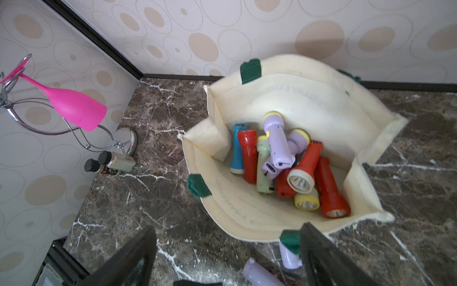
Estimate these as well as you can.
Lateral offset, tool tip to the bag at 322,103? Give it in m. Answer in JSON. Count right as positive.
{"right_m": 0.160}

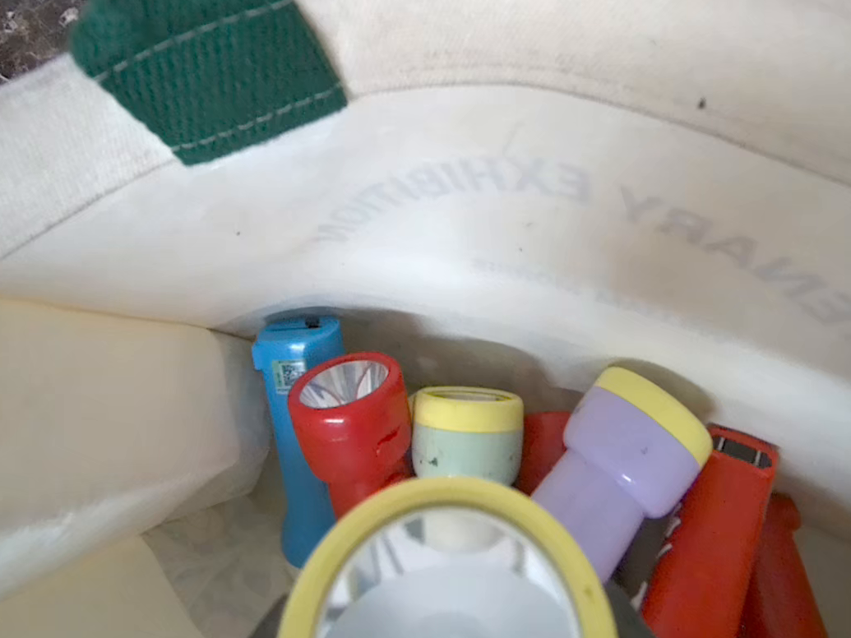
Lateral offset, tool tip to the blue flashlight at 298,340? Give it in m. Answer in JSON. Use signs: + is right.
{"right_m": -0.064}

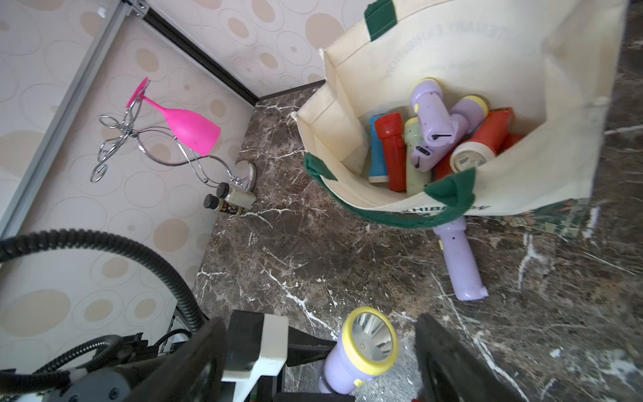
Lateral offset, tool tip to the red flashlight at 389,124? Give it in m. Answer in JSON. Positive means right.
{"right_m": 0.111}

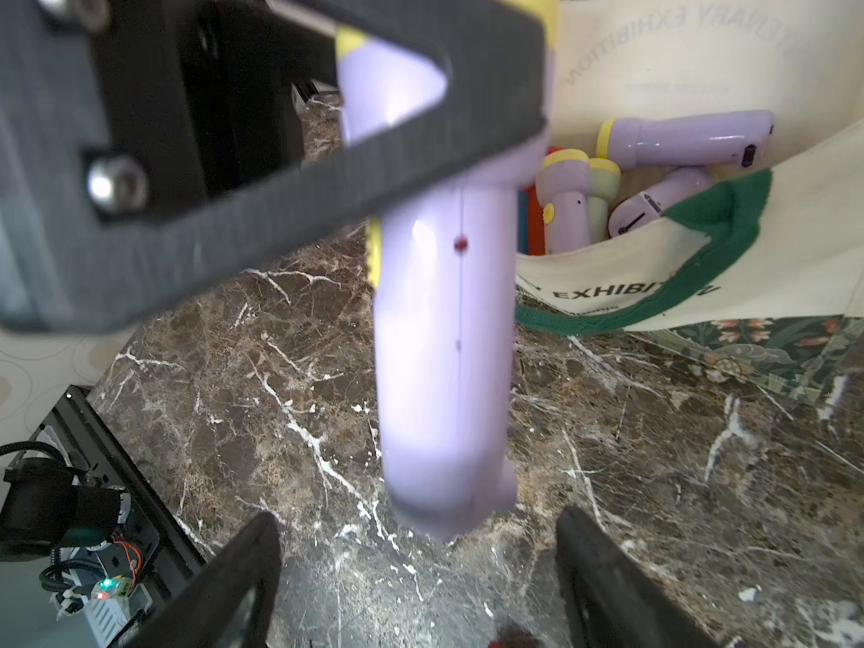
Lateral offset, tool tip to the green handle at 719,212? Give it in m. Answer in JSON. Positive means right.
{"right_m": 0.116}

